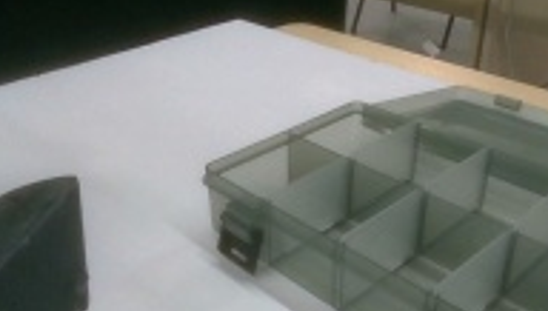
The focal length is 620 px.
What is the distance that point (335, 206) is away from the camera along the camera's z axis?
343 millimetres

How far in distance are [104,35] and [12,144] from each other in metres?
0.44

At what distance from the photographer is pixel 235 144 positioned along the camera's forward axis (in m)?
0.45

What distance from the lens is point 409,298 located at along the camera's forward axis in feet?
0.80

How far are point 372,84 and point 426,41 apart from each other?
2285 millimetres

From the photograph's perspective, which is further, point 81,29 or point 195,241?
point 81,29

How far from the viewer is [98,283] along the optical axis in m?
0.31

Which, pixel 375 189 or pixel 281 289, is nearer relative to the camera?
pixel 281 289

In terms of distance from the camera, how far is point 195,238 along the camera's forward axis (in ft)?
1.13

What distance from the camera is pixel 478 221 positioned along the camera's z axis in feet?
0.94

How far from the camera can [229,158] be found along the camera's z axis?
1.126 ft

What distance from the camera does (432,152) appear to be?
37.6cm

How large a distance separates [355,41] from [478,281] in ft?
1.61

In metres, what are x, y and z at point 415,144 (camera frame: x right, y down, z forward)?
(0.086, -0.007, 0.379)

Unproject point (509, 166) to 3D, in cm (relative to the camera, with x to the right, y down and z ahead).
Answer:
(12.8, 0.6, 33.9)

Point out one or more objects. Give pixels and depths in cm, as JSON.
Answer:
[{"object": "box", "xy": [446, 241], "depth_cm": 30.7}]

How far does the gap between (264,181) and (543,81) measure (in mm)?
2059
